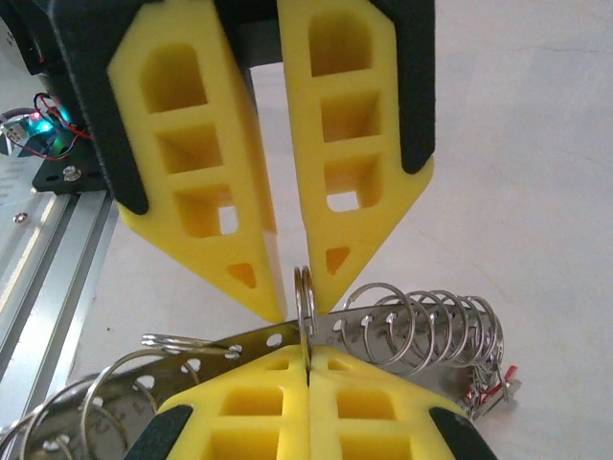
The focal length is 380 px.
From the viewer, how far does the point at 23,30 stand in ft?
0.87

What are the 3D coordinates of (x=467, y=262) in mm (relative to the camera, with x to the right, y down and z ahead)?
(105, 21, 242)

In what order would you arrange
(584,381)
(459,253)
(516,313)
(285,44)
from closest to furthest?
(285,44) < (584,381) < (516,313) < (459,253)

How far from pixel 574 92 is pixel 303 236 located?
305 mm

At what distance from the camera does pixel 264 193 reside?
88mm

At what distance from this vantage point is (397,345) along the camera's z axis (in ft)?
0.40

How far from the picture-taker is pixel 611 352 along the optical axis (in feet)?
0.65

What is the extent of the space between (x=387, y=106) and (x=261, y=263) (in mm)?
37

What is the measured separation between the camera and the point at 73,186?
308 millimetres

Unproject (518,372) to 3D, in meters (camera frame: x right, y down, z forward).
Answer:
(0.112, 0.075, 0.196)

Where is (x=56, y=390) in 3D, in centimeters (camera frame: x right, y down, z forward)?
(-13.9, 9.0, 20.8)

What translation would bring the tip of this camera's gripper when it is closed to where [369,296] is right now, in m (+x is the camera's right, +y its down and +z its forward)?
(0.038, 0.007, 0.137)

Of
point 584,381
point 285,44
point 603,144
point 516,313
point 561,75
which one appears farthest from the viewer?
point 561,75

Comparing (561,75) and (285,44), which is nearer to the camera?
(285,44)

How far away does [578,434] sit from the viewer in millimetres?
176

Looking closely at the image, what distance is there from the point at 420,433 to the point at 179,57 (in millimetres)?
73

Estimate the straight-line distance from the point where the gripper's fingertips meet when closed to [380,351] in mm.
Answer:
36

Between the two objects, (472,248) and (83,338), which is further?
(472,248)

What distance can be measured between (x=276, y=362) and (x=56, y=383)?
196 millimetres

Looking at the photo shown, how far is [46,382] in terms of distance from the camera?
211 mm

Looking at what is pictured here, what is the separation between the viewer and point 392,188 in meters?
0.07

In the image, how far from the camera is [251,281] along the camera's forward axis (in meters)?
0.08

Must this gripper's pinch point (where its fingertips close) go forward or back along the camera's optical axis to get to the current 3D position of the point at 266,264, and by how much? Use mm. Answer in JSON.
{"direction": "back", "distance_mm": 19}

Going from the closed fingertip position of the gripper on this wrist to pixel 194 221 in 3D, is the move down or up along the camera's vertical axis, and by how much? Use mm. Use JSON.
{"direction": "up", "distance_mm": 35}

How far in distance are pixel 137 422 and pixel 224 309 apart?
5.38 inches

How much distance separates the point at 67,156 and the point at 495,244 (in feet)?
1.16
